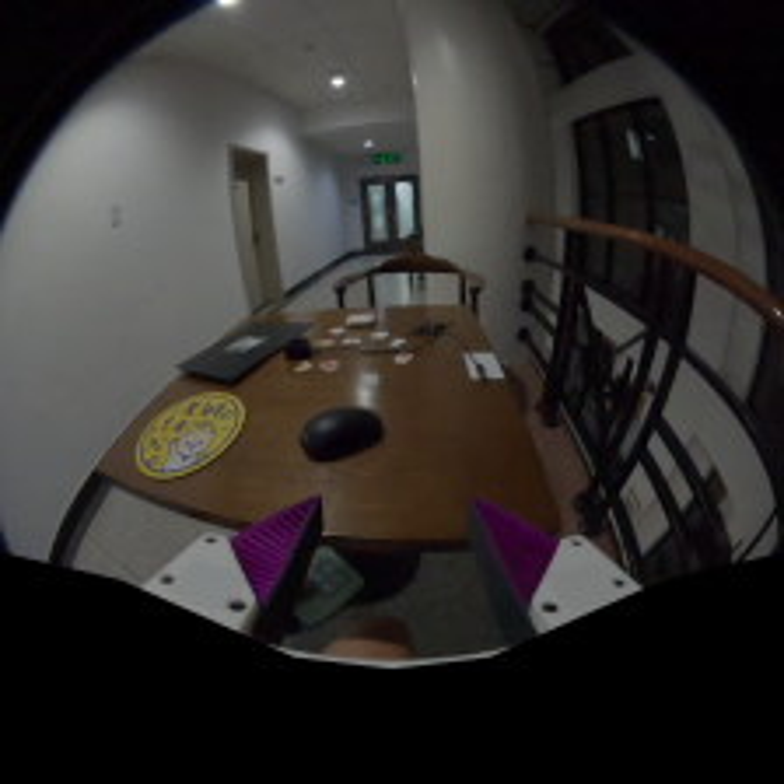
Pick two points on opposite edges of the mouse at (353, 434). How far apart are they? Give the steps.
True span ≈ 10.8 cm
Endpoints: (299, 434), (383, 434)
Span in the image = 383 − 299 = 84 px
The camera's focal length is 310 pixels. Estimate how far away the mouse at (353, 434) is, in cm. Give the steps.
Distance = focal length × true span ÷ span in the image = 310 × 10.8 ÷ 84 = 39.9 cm
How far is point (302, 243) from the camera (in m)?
4.136
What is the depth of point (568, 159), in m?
3.447
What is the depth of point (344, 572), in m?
0.872
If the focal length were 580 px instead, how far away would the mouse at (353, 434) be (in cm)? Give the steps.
Distance = focal length × true span ÷ span in the image = 580 × 10.8 ÷ 84 = 74.6 cm
